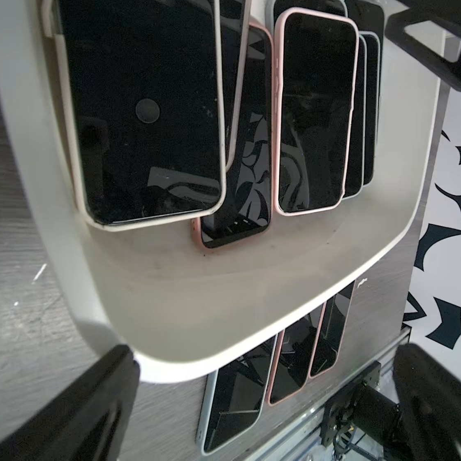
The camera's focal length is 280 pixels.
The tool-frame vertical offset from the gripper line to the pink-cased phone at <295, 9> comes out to 12 centimetres up.
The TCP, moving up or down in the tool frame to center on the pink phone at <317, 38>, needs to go 10 centimetres up.
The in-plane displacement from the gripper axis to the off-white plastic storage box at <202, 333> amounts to 3 centimetres left and 3 centimetres down.
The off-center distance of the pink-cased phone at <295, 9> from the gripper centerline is 3 centimetres right.
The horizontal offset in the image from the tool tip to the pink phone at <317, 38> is 5 centimetres right.
